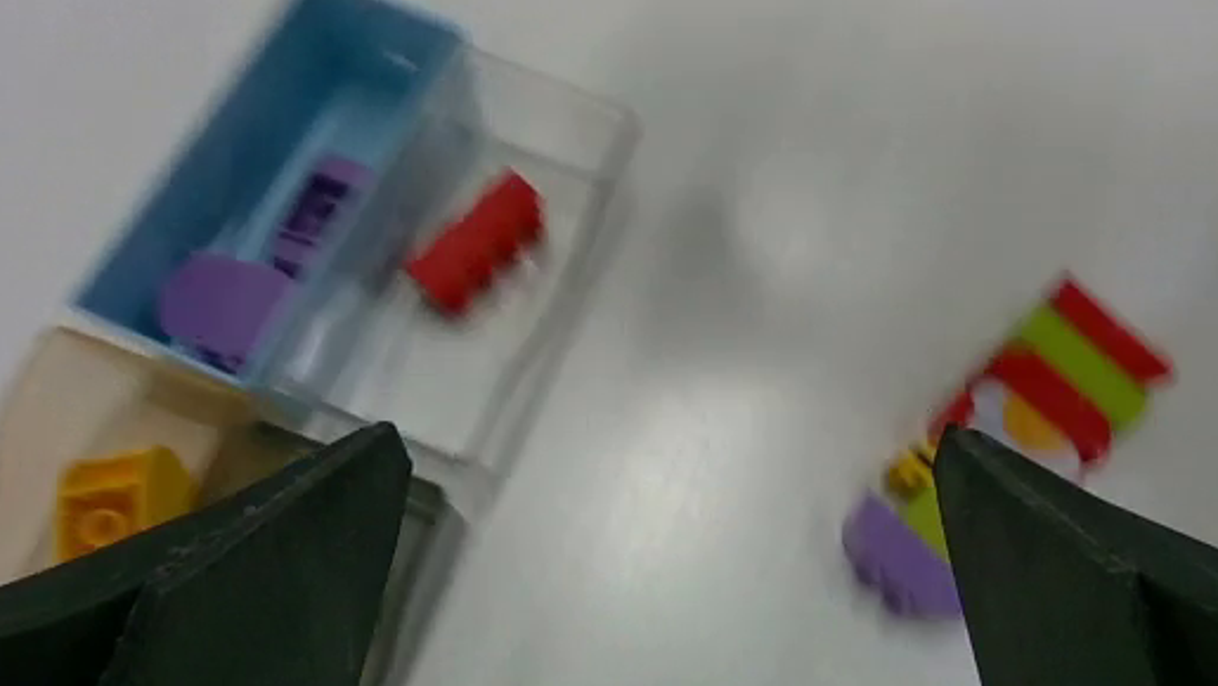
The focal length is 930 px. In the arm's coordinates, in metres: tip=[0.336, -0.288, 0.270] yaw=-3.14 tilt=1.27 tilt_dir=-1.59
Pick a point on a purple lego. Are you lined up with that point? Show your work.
Purple lego: pixel (892, 559)
Where the gripper would land if it went straight down: (658, 618)
Offset right in the picture ≈ 0.092 m
Offset up in the picture ≈ 0.019 m
Picture right, in the arm's axes = (cos(yaw), sin(yaw)) = (cos(-3.14), sin(-3.14)) = (-1.000, -0.002)
Picture up, in the arm's axes = (-sin(yaw), cos(yaw)) = (0.002, -1.000)
Move = offset right × picture right + offset up × picture up = 0.092 × (-1.000, -0.002) + 0.019 × (0.002, -1.000) = (-0.092, -0.019) m
Target = tip + move = (0.336, -0.288) + (-0.092, -0.019) = (0.244, -0.307) m
Distance to move = √((-0.092)² + (-0.019)²) = 0.094 m
Lined up (within 0.02 m)? 0.094 ≥ 0.02, so no
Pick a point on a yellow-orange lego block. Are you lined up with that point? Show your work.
Yellow-orange lego block: pixel (119, 495)
Where the gripper would land if it went straight down: (658, 618)
Offset right in the picture ≈ -0.201 m
Offset up in the picture ≈ 0.039 m
Picture right, in the arm's axes = (cos(yaw), sin(yaw)) = (cos(-3.14), sin(-3.14)) = (-1.000, -0.002)
Picture up, in the arm's axes = (-sin(yaw), cos(yaw)) = (0.002, -1.000)
Move = offset right × picture right + offset up × picture up = -0.201 × (-1.000, -0.002) + 0.039 × (0.002, -1.000) = (0.201, -0.039) m
Target = tip + move = (0.336, -0.288) + (0.201, -0.039) = (0.537, -0.327) m
Distance to move = √(0.201² + (-0.039)²) = 0.205 m
Lined up (within 0.02 m)? 0.205 ≥ 0.02, so no
